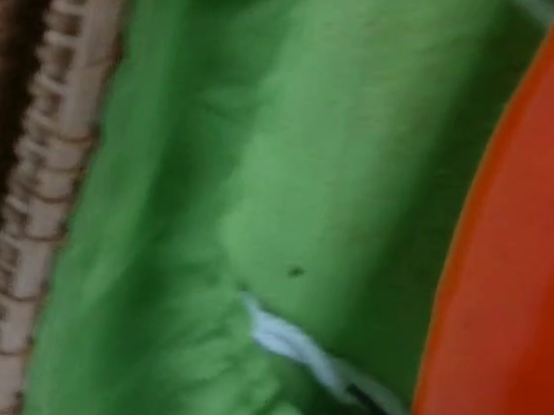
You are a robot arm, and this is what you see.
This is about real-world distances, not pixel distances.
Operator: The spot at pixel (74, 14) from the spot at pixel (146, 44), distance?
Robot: 12 mm
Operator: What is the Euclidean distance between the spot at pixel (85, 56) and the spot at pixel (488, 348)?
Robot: 75 mm
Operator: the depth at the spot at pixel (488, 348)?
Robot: 95 mm
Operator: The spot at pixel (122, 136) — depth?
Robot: 143 mm
